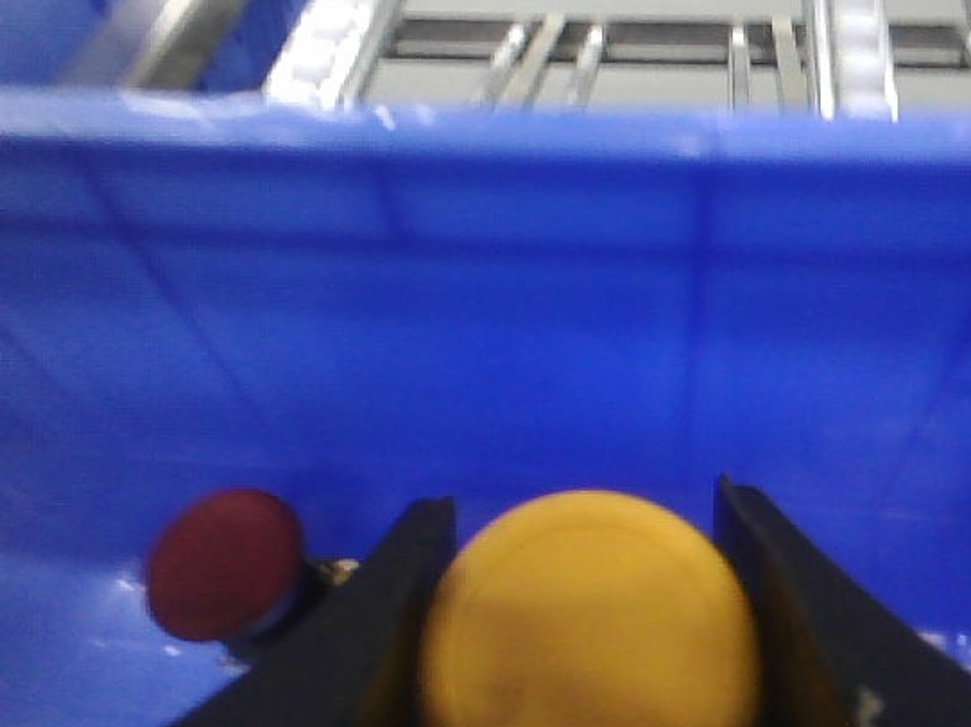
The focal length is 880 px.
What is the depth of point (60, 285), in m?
0.24
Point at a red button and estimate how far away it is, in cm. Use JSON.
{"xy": [224, 563], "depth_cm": 21.8}
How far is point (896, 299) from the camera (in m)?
0.21
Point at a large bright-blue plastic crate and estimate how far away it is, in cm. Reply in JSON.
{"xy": [355, 312], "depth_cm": 23.5}
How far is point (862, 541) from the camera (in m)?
0.29
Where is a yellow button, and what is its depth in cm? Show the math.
Position in the image: (592, 643)
Endpoints: (427, 629), (753, 629)
Size in pixels = 753 - 427 = 326 px
True size: about 3.5 cm
Distance from the camera = focal length * true size / size in pixels = 880 * 3.5 / 326 = 9.4 cm
